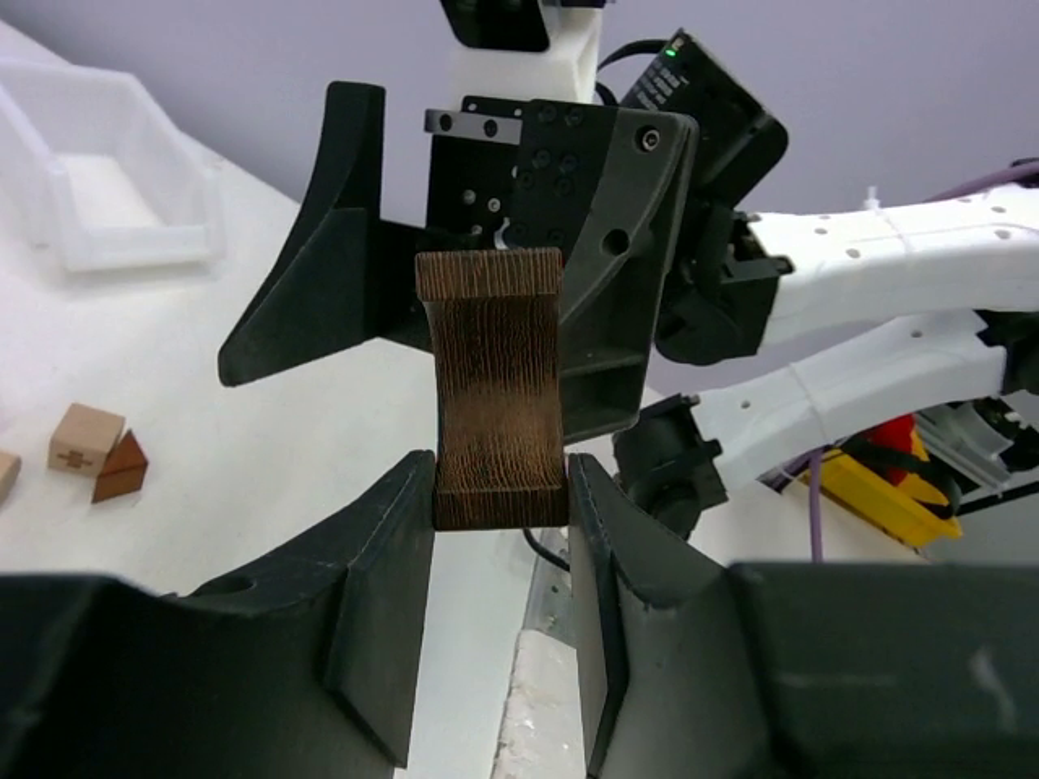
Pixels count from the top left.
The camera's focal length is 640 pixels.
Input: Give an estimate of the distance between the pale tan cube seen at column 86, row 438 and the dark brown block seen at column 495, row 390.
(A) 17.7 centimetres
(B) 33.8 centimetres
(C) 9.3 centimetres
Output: (B) 33.8 centimetres
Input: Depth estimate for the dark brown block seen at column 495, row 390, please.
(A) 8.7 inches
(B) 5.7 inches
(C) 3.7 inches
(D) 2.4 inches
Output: (B) 5.7 inches
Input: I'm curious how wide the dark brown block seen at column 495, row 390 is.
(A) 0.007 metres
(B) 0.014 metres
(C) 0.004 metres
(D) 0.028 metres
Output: (D) 0.028 metres
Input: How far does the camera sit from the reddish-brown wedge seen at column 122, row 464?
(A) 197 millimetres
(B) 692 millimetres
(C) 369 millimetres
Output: (C) 369 millimetres
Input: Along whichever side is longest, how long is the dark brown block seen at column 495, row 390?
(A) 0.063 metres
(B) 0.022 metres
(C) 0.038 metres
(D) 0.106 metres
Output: (A) 0.063 metres
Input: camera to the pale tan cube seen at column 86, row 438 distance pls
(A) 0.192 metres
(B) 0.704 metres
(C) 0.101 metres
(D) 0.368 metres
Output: (D) 0.368 metres
